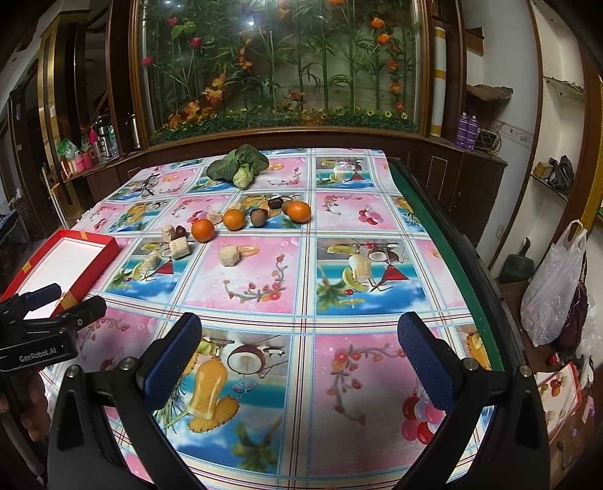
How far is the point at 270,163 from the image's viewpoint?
502 mm

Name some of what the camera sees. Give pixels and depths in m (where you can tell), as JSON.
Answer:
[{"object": "tablecloth", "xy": [362, 377], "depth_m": 0.155}, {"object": "red box", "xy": [100, 256], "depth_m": 0.247}, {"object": "white plastic bag", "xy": [554, 287]}, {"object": "oranges", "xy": [202, 230], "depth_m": 0.283}, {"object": "pale chunks", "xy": [230, 255], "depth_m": 0.255}, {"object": "leafy vegetable", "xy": [237, 166], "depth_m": 0.421}]

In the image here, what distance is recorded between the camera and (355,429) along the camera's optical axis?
0.400 ft

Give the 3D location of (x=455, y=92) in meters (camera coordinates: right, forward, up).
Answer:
(0.907, 0.880, 0.906)

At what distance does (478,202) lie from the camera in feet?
3.516

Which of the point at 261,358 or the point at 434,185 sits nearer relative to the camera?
the point at 261,358

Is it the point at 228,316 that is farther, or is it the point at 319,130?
the point at 319,130

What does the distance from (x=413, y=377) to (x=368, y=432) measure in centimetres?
5.9

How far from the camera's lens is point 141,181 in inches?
21.18

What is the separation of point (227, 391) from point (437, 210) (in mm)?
394

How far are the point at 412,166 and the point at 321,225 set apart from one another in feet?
3.664

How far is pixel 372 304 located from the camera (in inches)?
8.37

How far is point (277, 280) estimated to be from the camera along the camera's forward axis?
0.797 ft

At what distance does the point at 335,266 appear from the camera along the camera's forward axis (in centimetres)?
25.7

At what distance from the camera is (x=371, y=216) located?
341mm

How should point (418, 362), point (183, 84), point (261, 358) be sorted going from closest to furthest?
1. point (418, 362)
2. point (261, 358)
3. point (183, 84)

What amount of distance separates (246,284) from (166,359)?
0.568 ft

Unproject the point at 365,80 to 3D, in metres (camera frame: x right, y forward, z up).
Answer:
(0.362, 0.983, 0.915)
